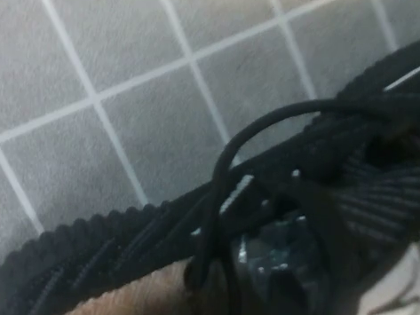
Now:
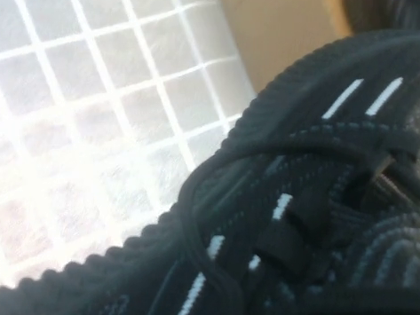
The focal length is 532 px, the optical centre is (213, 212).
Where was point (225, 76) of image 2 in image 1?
out of view
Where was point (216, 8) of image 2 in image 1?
out of view
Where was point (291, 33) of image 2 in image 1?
out of view
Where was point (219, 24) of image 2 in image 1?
out of view
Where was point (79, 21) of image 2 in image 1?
out of view
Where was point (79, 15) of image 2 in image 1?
out of view
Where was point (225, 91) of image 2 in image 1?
out of view
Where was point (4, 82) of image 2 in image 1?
out of view
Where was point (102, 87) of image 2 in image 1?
out of view
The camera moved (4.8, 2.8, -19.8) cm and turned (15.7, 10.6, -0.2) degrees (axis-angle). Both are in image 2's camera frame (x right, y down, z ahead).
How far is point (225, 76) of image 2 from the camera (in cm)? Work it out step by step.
Same point in image 1: out of view, so can't triangulate
Depth by eye ≈ 45.2 cm
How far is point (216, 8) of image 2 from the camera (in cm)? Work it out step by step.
Same point in image 1: out of view, so can't triangulate
Depth by eye ≈ 45.5 cm
